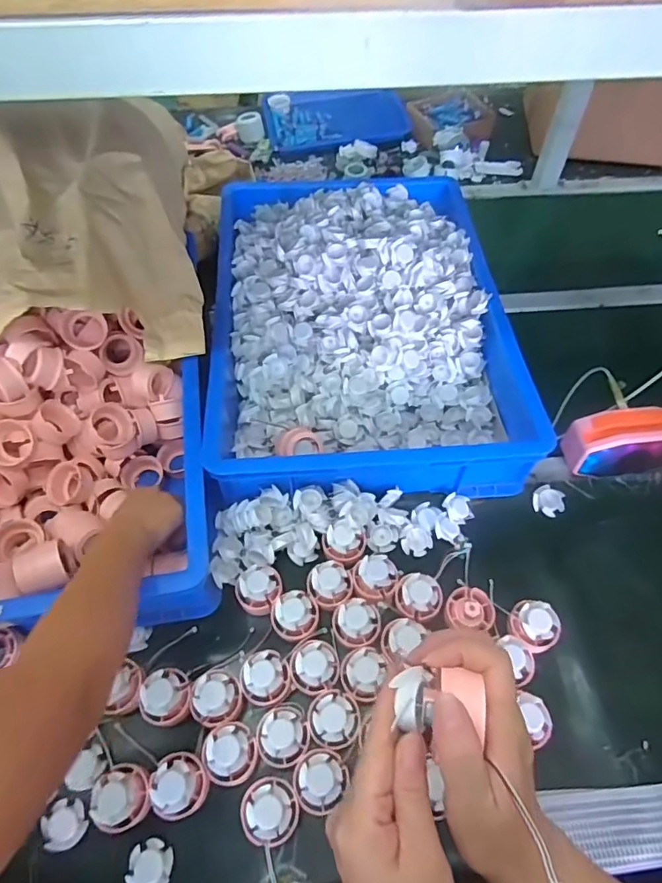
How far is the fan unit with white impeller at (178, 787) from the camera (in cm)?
51.5
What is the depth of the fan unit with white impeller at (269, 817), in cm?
50.5
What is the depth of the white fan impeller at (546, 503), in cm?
71.3
